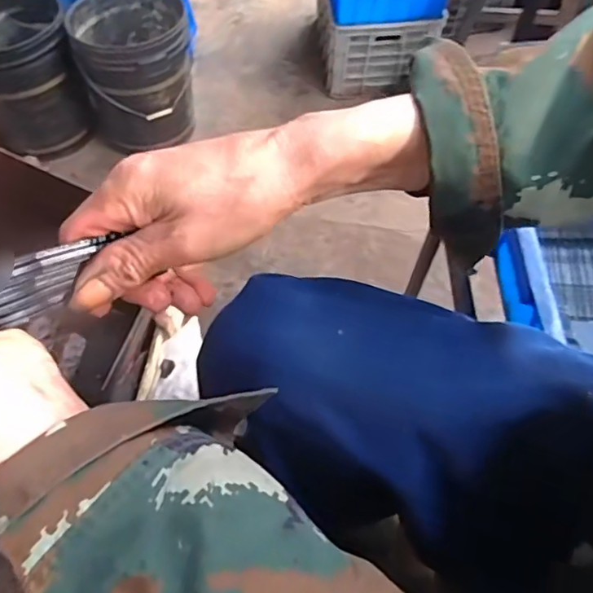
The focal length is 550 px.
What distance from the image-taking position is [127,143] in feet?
6.059

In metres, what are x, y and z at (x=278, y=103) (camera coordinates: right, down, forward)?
(-0.070, -0.726, 2.007)

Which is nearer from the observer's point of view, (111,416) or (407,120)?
(111,416)

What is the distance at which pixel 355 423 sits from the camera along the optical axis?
325 millimetres

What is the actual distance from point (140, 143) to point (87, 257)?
5.662ft

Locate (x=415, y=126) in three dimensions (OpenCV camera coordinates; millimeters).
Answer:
(57, -83, 269)

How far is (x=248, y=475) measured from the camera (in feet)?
0.831

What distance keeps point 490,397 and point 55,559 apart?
0.818 feet

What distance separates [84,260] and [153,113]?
1.619m

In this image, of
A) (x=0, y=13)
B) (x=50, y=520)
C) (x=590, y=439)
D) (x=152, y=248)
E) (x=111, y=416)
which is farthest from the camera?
(x=0, y=13)

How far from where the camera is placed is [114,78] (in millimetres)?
1561

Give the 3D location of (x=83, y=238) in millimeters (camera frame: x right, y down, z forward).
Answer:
(-105, -29, 256)

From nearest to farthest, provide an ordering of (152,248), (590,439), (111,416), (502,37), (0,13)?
(111,416)
(152,248)
(590,439)
(0,13)
(502,37)

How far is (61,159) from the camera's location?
5.742 ft

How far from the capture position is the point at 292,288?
13.92 inches

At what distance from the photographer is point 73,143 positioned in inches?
71.45

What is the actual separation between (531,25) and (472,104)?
1.850 meters

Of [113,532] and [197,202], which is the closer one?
[113,532]

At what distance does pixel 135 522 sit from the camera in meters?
0.201

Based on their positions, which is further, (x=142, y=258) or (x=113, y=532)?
(x=142, y=258)

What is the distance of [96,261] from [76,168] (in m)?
1.688

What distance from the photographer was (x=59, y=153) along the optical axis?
1.790 meters

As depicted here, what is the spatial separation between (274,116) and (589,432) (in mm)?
1852
